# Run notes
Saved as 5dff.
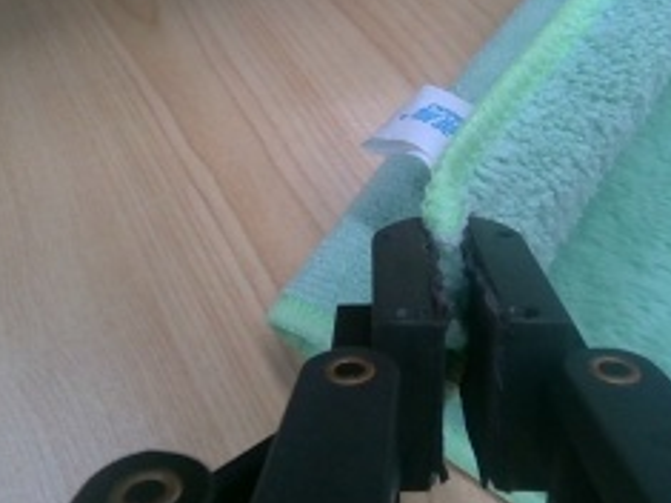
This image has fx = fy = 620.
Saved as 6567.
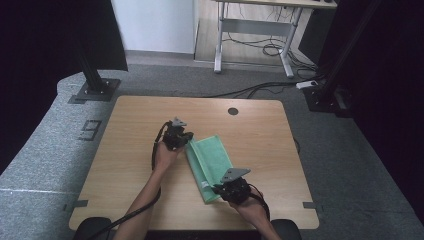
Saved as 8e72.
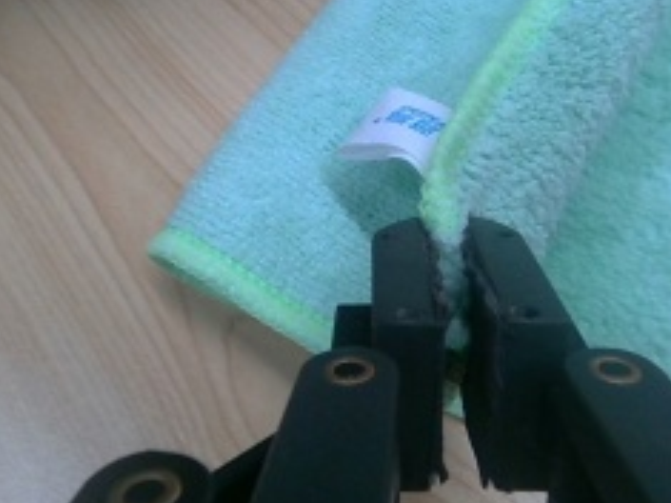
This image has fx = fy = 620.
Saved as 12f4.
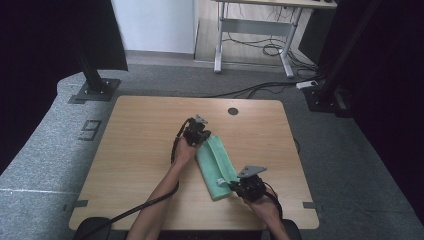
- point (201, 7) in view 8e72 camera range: 19.5 cm
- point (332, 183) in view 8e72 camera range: 15.4 cm
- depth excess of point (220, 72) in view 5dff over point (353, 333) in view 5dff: 11.7 cm
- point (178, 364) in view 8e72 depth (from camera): 14.8 cm
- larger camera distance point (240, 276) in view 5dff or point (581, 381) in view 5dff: point (240, 276) in view 5dff
